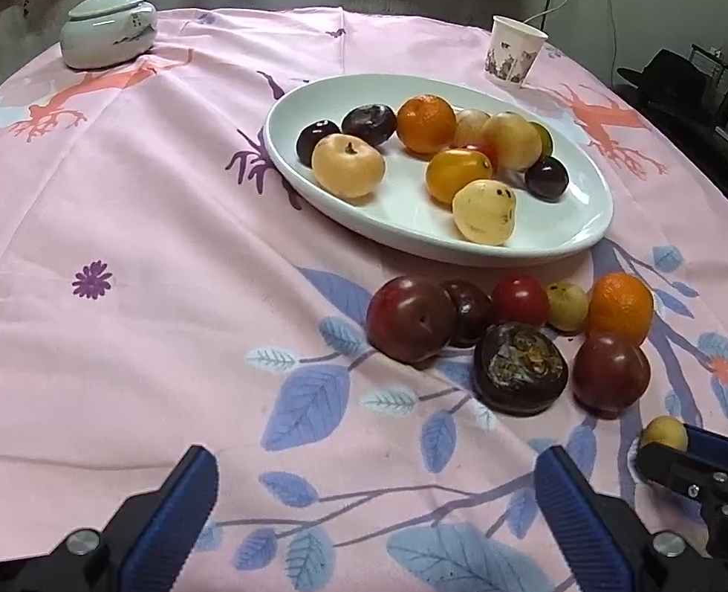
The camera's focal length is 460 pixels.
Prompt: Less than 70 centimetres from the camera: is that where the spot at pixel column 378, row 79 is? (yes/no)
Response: yes

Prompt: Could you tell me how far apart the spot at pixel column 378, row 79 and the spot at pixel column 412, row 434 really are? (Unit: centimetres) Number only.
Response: 32.5

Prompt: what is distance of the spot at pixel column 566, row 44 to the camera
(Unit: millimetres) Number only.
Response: 1135

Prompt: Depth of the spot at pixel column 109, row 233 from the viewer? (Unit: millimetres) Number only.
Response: 248

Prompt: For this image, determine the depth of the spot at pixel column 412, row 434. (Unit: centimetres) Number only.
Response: 18.4

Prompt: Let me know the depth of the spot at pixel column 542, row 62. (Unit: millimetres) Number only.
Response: 618

